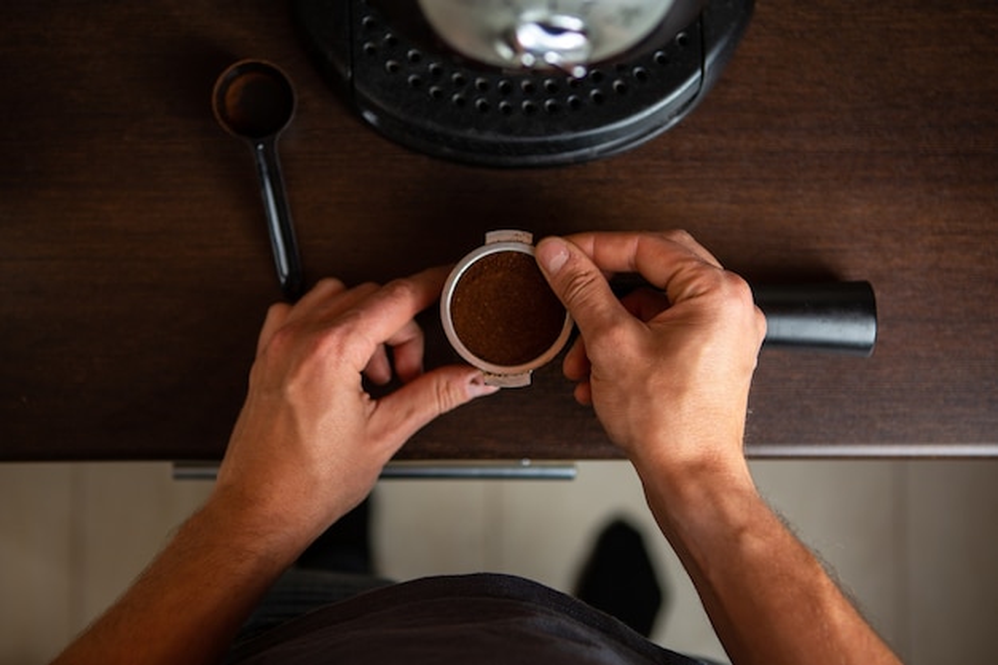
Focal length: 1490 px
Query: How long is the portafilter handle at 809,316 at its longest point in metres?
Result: about 0.135 metres
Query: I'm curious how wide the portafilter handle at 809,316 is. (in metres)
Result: about 0.032 metres
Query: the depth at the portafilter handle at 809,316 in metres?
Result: about 0.751 metres
